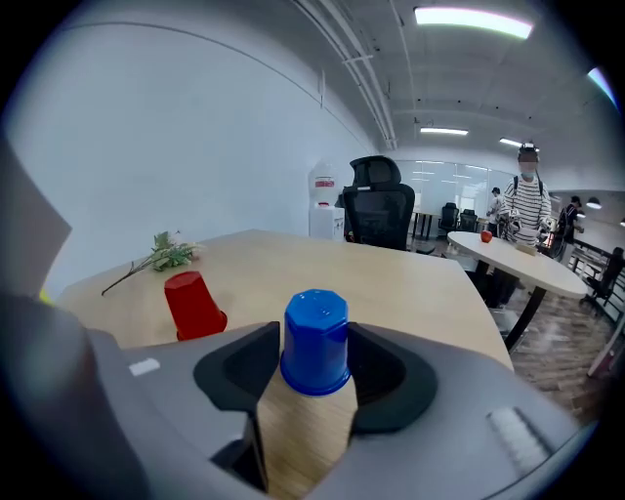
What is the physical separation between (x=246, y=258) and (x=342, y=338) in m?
0.391

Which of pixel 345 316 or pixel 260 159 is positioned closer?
pixel 345 316

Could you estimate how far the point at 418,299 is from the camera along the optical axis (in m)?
0.218

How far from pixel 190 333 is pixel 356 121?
3.618 meters

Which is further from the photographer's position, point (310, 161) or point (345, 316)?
point (310, 161)

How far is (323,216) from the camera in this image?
57.39 inches

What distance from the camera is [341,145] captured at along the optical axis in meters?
1.921

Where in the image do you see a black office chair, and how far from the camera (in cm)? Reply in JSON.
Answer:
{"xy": [380, 215], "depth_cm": 79.5}

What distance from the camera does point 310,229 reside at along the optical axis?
1596 mm

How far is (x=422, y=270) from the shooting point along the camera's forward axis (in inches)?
12.38

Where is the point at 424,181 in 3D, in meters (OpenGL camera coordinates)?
(3.376, 2.099, -3.570)

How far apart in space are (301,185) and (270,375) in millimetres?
1489

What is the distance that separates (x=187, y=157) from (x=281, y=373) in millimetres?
996

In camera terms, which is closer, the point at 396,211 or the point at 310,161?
the point at 396,211

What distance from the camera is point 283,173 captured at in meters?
1.164

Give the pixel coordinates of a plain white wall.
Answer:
(194, 128)

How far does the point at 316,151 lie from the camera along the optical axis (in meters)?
1.480

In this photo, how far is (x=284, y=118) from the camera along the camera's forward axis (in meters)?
1.024

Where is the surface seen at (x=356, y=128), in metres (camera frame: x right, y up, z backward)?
(0.885, 2.425, -2.360)
